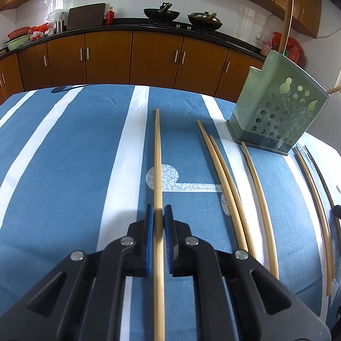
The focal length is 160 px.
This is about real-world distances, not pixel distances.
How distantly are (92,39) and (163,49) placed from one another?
55.3 centimetres

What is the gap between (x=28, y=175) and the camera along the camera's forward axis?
116 mm

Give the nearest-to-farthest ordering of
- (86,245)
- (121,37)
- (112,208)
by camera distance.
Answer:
(86,245), (112,208), (121,37)

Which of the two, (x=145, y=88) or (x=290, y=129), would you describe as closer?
(x=290, y=129)

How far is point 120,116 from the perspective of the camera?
0.201 meters

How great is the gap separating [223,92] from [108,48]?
3.352 ft

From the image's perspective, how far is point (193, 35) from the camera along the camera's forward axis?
0.862 meters

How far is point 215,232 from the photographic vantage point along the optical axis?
12.5cm

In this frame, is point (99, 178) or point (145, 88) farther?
point (145, 88)

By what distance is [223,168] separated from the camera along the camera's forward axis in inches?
6.68

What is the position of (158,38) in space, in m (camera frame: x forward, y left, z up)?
(0.873, 0.066, 0.951)

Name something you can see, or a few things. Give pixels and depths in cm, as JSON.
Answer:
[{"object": "chopstick", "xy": [158, 157], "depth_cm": 15.9}, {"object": "holder", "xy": [278, 116], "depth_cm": 17.5}]

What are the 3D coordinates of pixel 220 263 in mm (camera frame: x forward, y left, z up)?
(66, -25, -45)

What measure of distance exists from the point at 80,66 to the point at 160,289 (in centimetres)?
144.0

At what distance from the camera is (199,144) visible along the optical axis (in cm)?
19.3

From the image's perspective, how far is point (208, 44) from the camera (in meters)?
0.917

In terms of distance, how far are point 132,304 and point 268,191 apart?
180 millimetres

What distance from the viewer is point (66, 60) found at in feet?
2.836
